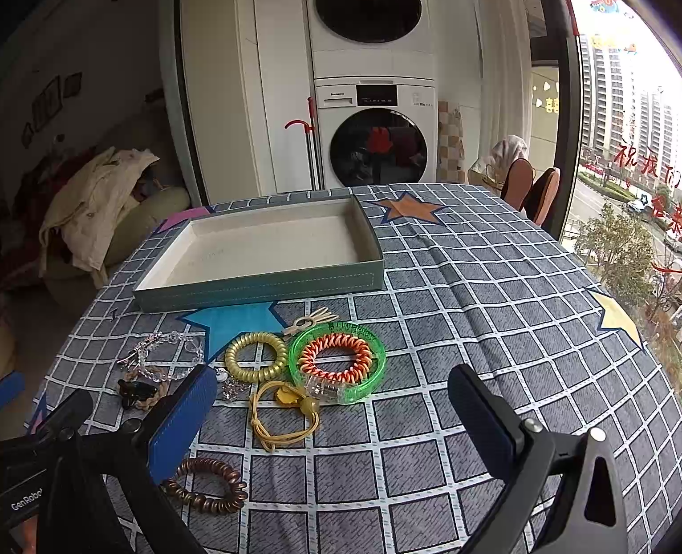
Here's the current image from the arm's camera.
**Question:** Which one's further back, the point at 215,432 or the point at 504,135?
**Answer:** the point at 504,135

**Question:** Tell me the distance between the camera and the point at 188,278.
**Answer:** ~12.9 inches

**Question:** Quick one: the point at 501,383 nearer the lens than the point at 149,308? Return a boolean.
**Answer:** true

